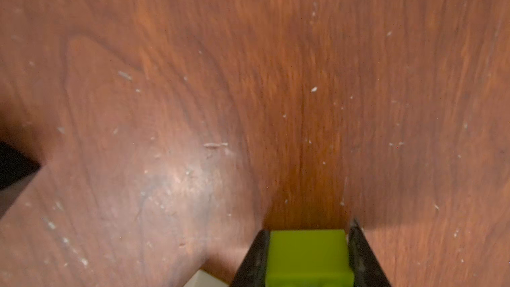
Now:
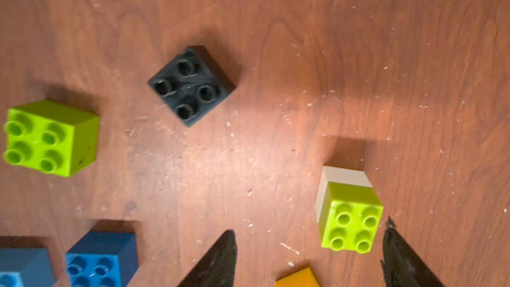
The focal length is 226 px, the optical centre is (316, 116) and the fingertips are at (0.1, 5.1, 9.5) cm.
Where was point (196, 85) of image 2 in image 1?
out of view
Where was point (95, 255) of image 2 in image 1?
out of view
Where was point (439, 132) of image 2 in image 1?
[430, 179]
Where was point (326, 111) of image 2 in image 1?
[222, 178]
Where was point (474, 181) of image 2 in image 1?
[495, 239]
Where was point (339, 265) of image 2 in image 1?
out of view
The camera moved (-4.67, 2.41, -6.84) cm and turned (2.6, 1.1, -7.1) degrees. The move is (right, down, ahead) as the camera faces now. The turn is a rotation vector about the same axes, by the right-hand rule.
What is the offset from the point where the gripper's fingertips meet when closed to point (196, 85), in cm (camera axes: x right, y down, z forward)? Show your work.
Same point in image 1: out of view, so can't triangulate
Estimated depth ≈ 12.5 cm
Right of the camera = (x − centre x) × depth ÷ focal length = (196 − 316) × 12.5 ÷ 226 = -6.6 cm
Down from the camera = (y − centre y) × depth ÷ focal length = (85 − 116) × 12.5 ÷ 226 = -1.7 cm
Offset = (right, down, depth) − fingertips = (-6.6, -1.7, 12.5) − (0.1, 5.1, 9.5) = (-6.7, -6.8, 3.0) cm
Between the fingers? no
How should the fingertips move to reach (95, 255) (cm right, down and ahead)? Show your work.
Same point in image 1: out of view, so can't triangulate
Estimated depth ≈ 14.8 cm
Right of the camera ≈ -14.5 cm
Down from the camera ≈ 8.5 cm
Offset = (right, down, depth) − fingertips = (-14.5, 8.5, 14.8) − (0.1, 5.1, 9.5) = (-14.6, 3.4, 5.3) cm
Between the fingers? no
